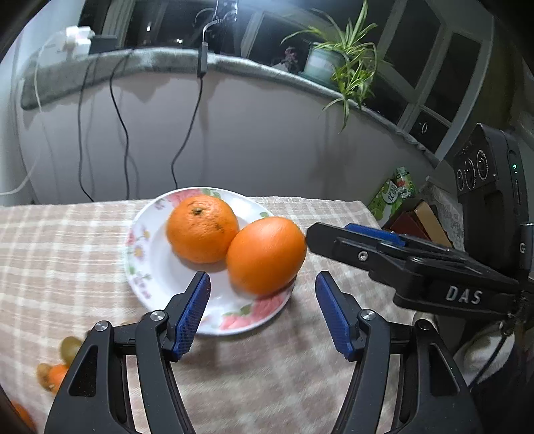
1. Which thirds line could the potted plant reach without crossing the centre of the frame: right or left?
right
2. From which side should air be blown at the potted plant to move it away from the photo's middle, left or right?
left
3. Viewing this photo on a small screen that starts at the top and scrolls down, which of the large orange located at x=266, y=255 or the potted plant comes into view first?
the potted plant
